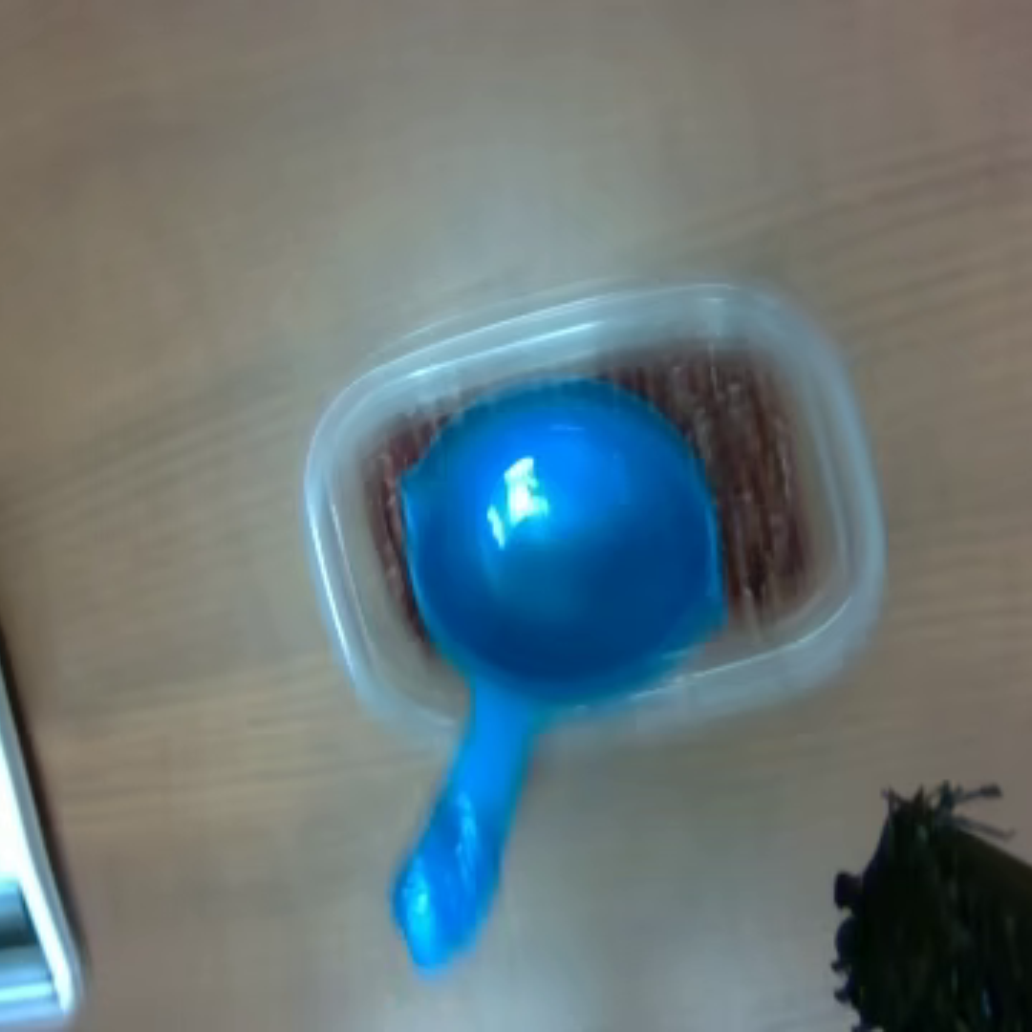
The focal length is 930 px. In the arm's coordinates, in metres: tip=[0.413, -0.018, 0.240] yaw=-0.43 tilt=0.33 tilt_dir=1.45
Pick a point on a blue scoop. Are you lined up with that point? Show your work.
Blue scoop: pixel (560, 511)
Spot straight below the gripper: (490, 557)
Offset right in the picture ≈ 0.021 m
Offset up in the picture ≈ 0.014 m
Picture right, in the arm's axes = (cos(yaw), sin(yaw)) = (cos(-0.43), sin(-0.43)) = (0.909, -0.417)
Picture up, in the arm's axes = (-sin(yaw), cos(yaw)) = (0.417, 0.909)
Move = offset right × picture right + offset up × picture up = 0.021 × (0.909, -0.417) + 0.014 × (0.417, 0.909) = (0.025, 0.004) m
Target = tip + move = (0.413, -0.018) + (0.025, 0.004) = (0.438, -0.014) m
Distance to move = √(0.025² + 0.004²) = 0.025 m
Lined up (within 0.02 m)? 0.025 ≥ 0.02, so no
